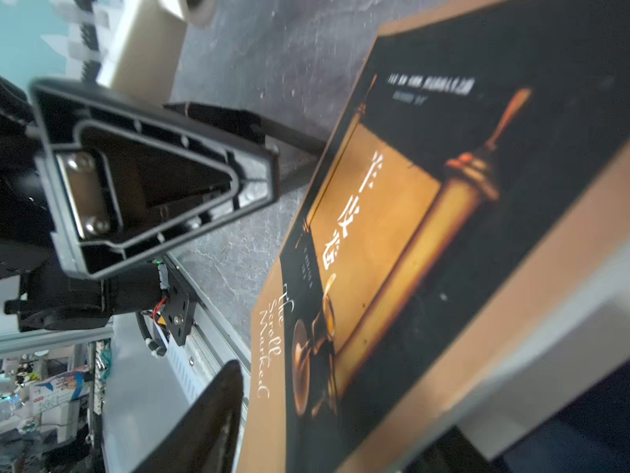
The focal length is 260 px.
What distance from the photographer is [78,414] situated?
96.6 centimetres

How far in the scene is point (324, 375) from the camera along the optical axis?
0.089m

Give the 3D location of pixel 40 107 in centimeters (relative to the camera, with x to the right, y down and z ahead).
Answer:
(-8.9, -3.9, 8.6)

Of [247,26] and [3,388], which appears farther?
[3,388]

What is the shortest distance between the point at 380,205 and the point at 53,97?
0.371 feet

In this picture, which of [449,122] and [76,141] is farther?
[76,141]

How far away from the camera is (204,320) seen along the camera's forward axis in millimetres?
313

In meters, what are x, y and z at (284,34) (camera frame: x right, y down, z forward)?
(-0.027, -0.163, 0.225)

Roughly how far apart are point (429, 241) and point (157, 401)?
491 millimetres

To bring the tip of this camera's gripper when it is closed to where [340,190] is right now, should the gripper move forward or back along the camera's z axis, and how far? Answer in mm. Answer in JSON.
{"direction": "forward", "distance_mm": 25}

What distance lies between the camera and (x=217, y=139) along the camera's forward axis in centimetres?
8.6

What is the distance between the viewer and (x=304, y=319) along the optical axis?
11.7 cm

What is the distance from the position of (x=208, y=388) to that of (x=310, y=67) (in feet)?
0.675

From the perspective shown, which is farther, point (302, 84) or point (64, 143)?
point (302, 84)

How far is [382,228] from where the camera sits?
8.5 centimetres

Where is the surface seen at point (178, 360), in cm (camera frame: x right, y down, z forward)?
(-17.9, 15.2, 35.4)

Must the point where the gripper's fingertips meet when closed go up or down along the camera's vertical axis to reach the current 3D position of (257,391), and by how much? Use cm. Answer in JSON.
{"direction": "down", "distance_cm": 2.7}

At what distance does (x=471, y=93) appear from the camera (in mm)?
67

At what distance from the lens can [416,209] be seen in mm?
73

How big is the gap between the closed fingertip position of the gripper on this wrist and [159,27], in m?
0.167

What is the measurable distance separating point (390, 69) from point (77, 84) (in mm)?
116

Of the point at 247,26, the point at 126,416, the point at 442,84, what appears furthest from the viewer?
the point at 126,416

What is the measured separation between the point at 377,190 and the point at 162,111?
0.079m

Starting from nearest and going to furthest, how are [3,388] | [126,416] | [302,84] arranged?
[302,84] < [126,416] < [3,388]

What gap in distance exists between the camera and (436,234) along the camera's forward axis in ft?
0.212

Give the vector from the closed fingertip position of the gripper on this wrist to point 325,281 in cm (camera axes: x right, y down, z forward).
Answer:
(0.2, -3.1, 1.2)

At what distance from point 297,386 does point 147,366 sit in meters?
0.462
